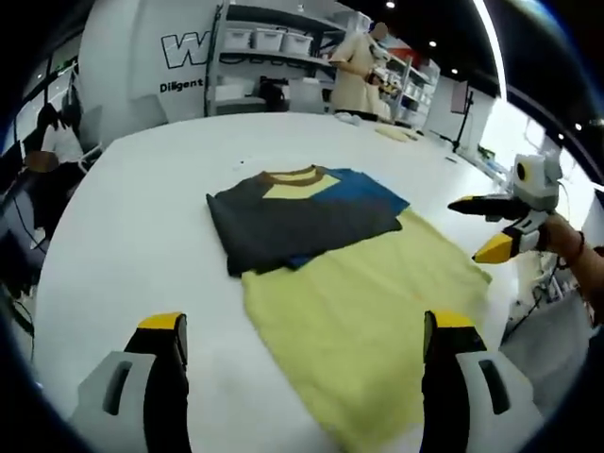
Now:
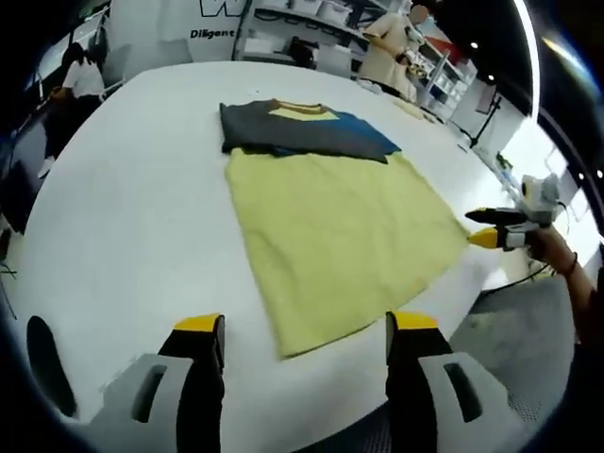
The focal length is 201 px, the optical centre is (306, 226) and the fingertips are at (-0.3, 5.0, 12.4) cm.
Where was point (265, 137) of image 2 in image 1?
[275, 246]
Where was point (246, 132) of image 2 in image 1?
[251, 243]
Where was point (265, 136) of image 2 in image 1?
[274, 244]
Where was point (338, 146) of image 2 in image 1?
[352, 228]
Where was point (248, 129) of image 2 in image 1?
[251, 237]
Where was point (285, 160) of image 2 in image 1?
[303, 271]
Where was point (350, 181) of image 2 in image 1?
[373, 272]
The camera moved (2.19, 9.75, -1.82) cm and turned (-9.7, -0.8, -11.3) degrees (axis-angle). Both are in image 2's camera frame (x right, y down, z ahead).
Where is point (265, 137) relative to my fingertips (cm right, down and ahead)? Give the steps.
Match in image 1: (275, 246)
Lens distortion: too large to triangulate
Depth: about 25.9 cm
Right of the camera: about -5.8 cm
Down from the camera: about -12.6 cm
From the fingertips = (right, down, depth) - fingertips = (-5.8, -12.6, 25.9) - (-0.3, 5.0, 12.4) = (-5.5, -17.6, 13.5) cm
Between the fingers? no
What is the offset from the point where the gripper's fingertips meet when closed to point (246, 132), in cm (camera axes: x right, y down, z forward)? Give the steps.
Match in image 1: (251, 243)
Lens distortion: too large to triangulate
Depth: about 25.3 cm
Right of the camera: about -8.5 cm
Down from the camera: about -13.3 cm
From the fingertips = (right, down, depth) - fingertips = (-8.5, -13.3, 25.3) - (-0.3, 5.0, 12.4) = (-8.2, -18.3, 12.9) cm
Between the fingers? no
